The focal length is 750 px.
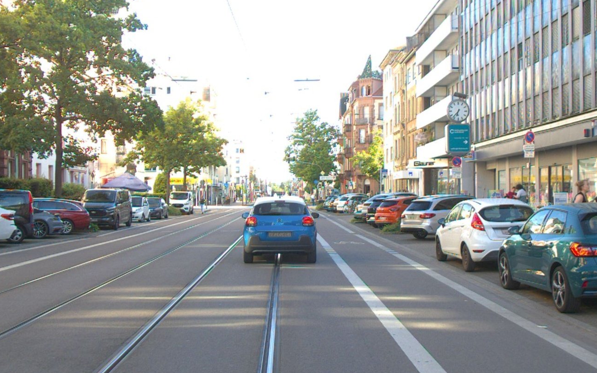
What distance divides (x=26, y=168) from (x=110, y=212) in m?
12.0

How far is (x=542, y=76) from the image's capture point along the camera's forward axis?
119ft

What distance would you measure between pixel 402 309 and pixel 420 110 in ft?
198

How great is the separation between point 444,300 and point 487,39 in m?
38.0

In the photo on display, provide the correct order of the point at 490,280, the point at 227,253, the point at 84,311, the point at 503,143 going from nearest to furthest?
the point at 84,311, the point at 490,280, the point at 227,253, the point at 503,143

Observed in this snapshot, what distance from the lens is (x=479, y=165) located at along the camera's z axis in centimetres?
4882

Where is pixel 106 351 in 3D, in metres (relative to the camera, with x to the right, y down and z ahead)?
(-1.88, 1.54, 7.31)

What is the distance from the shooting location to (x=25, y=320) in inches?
365

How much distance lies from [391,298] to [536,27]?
96.8 ft

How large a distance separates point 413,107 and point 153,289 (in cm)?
6333

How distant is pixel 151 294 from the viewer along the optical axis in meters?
11.6

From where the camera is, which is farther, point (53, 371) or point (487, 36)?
point (487, 36)

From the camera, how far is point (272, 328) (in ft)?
28.3

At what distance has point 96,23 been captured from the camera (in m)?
33.1

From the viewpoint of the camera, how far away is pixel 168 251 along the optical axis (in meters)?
20.7

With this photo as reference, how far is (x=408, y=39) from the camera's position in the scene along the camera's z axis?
3001 inches

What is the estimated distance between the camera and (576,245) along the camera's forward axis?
984 centimetres

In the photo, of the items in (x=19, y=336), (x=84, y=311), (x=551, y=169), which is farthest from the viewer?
(x=551, y=169)

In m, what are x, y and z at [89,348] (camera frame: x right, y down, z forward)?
(-2.08, 1.53, 7.42)

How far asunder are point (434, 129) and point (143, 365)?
55.1 m

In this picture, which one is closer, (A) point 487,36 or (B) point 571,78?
(B) point 571,78

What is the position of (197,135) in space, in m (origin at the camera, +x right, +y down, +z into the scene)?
(-8.46, -4.06, 62.89)
